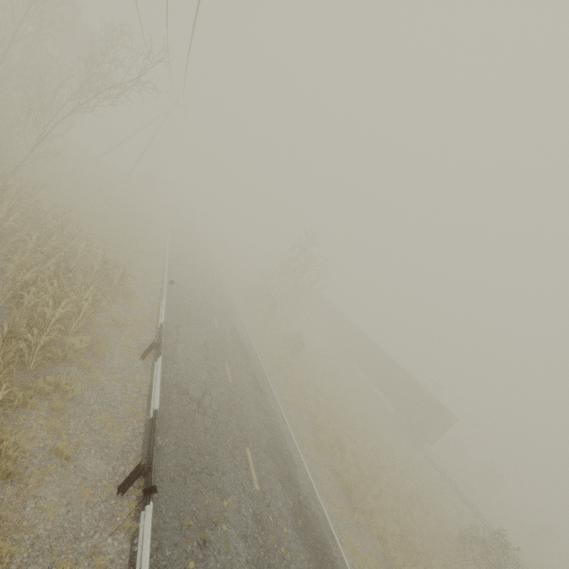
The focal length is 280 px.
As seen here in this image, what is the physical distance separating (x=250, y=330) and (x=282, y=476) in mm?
13507

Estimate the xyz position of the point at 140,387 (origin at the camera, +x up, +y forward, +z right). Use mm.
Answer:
(-3443, 9539, -4814)

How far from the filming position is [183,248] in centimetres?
2912

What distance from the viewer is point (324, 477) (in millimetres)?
13086

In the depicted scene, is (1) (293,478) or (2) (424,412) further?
(2) (424,412)

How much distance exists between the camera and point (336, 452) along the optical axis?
51.7 feet

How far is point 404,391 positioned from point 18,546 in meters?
33.6

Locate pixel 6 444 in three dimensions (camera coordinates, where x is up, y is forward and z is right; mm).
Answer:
(-2976, 5305, -5180)

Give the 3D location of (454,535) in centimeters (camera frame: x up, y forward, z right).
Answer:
(-1561, 1769, 1058)

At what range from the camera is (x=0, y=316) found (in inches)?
328

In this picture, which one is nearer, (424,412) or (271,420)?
(271,420)

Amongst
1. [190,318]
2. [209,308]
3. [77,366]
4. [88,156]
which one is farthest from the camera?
[88,156]

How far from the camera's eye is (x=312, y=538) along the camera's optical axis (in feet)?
29.9

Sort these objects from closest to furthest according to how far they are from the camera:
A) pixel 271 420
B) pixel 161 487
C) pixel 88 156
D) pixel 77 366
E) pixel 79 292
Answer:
pixel 161 487 < pixel 77 366 < pixel 79 292 < pixel 271 420 < pixel 88 156

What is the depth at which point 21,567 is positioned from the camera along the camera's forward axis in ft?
14.9

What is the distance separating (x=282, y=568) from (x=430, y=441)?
28.7 metres

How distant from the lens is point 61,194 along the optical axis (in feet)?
60.1

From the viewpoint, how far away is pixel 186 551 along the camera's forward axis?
6.22m

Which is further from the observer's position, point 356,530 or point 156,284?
point 156,284

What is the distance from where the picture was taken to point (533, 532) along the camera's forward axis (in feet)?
105
